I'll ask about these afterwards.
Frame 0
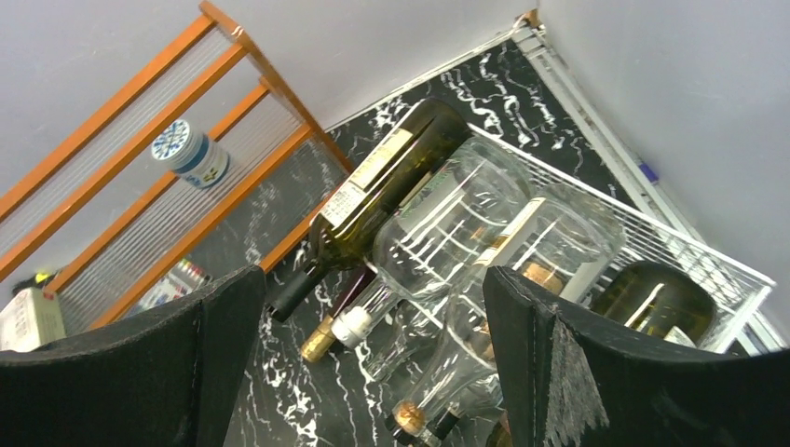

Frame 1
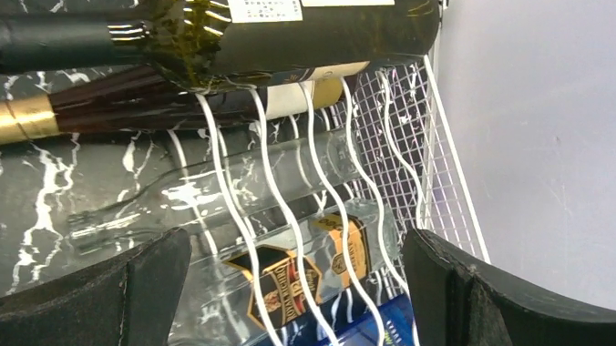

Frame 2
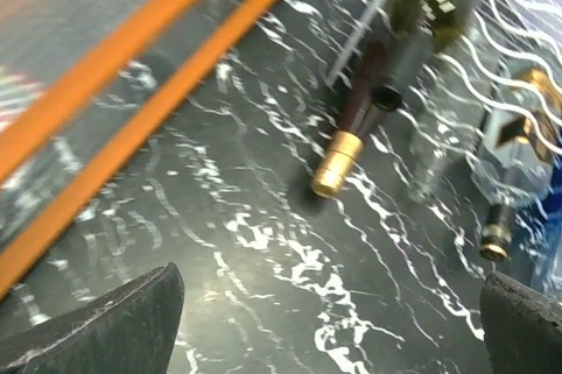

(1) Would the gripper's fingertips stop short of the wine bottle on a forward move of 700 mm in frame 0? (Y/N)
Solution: N
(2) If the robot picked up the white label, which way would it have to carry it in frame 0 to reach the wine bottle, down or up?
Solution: up
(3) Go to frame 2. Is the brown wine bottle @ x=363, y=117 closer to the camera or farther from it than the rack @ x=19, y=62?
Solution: farther
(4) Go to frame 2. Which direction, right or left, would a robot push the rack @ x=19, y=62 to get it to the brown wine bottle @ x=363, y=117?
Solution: right
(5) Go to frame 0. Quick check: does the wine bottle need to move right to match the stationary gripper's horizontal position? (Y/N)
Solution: N
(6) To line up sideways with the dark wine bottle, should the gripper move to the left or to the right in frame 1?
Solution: left
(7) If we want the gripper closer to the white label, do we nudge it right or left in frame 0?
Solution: left
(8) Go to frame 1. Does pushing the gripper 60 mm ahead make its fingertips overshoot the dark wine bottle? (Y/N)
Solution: N
